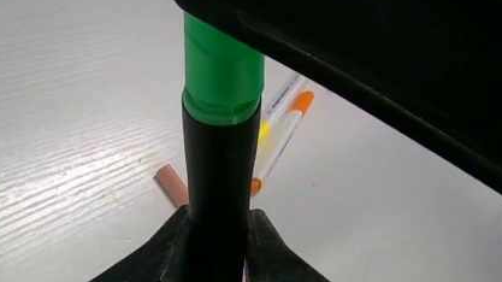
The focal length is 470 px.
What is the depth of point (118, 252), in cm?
28.9
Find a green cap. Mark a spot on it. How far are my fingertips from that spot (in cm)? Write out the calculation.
Where the fingertips would meet: at (222, 216), depth ≈ 14.9 cm
Green cap: at (225, 70), depth ≈ 8.5 cm
Forward = object depth - fingertip depth = 8.5 - 14.9 = -6.4 cm
Right of the fingertips ≈ 0.3 cm
Down from the fingertips ≈ -3.3 cm
Distance = sqrt(forward^2 + right^2 + down^2) = sqrt((-6.4)^2 + 0.3^2 + (-3.3)^2) = 7.2 cm
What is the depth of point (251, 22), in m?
0.072
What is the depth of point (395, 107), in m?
0.075
